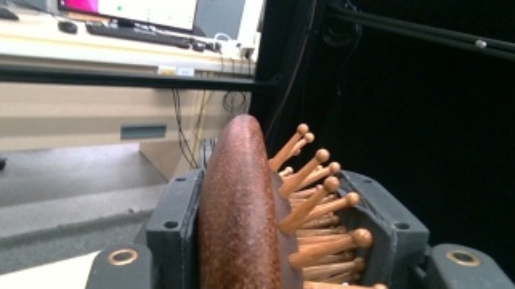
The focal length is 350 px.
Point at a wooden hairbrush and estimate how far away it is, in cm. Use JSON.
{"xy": [254, 223], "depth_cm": 7.4}
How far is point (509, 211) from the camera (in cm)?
101.9
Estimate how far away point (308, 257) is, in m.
0.087
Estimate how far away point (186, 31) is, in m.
1.749
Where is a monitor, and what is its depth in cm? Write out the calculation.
Location: (159, 5)
Endpoints: (60, 8), (194, 8)
Size in pixels = 194 − 60 = 134 px
Physical size ≈ 60.7 cm
Depth = focal length × physical size / size in pixels = 350 × 60.7 / 134 = 158.5 cm
